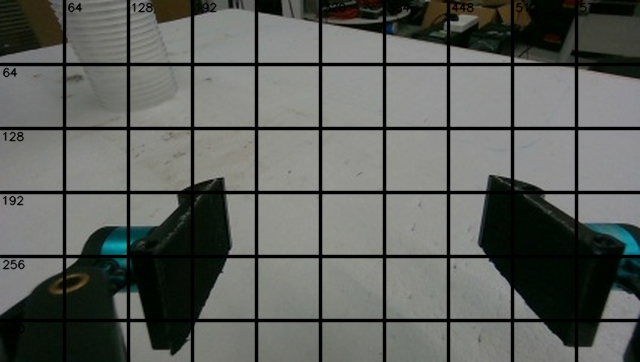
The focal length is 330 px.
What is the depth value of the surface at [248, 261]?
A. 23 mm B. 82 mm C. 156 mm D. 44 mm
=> C
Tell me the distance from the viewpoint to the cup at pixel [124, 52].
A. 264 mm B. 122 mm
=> A
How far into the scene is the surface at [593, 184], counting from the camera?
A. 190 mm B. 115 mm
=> A
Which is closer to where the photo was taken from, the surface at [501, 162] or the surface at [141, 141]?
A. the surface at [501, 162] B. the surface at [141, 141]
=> A
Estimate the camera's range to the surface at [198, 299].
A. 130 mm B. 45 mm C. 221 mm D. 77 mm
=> D
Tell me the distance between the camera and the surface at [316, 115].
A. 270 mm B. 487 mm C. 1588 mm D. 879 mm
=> A
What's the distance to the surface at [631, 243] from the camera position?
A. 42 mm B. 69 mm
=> B
